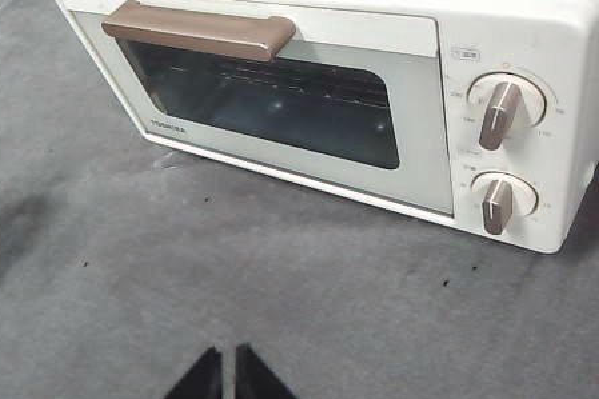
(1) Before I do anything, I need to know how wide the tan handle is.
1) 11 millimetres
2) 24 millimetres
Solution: 2
